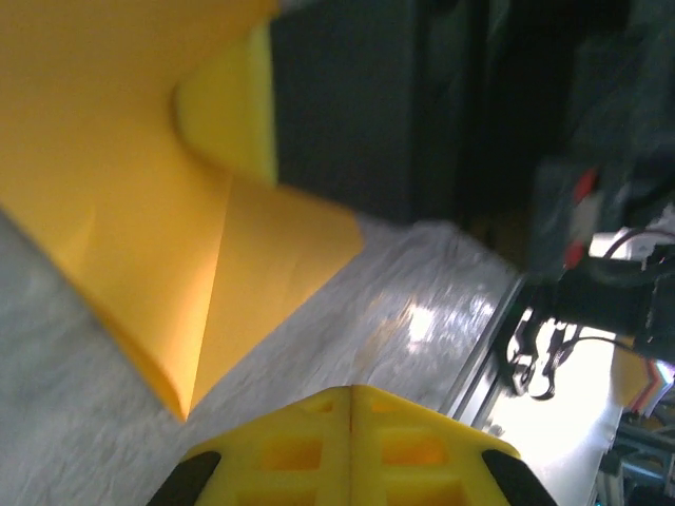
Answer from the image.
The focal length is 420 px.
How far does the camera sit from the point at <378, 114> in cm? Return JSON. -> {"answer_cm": 9.2}
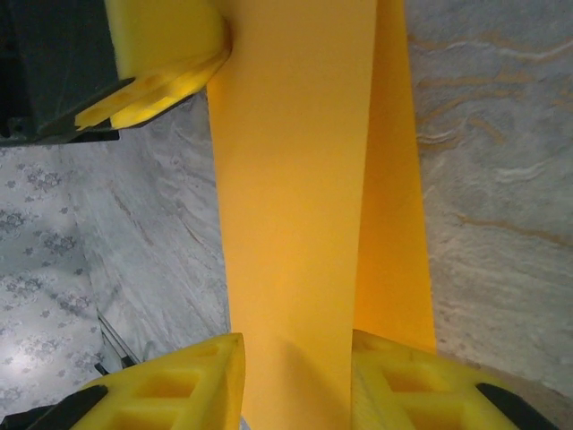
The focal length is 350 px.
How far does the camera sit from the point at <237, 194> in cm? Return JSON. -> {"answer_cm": 15.4}
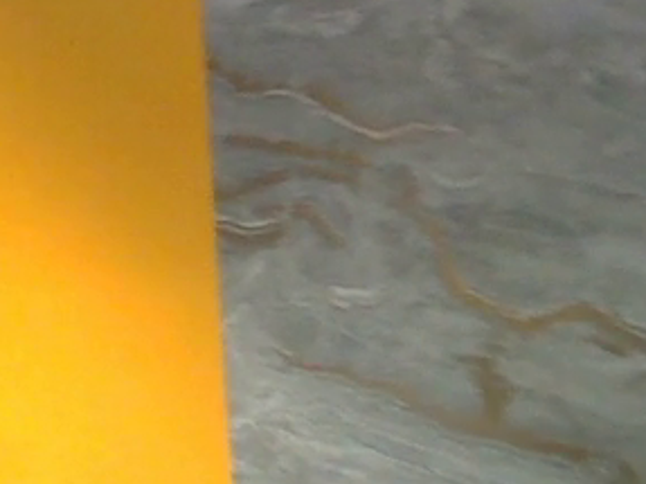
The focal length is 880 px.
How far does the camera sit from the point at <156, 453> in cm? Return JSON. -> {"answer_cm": 14.1}
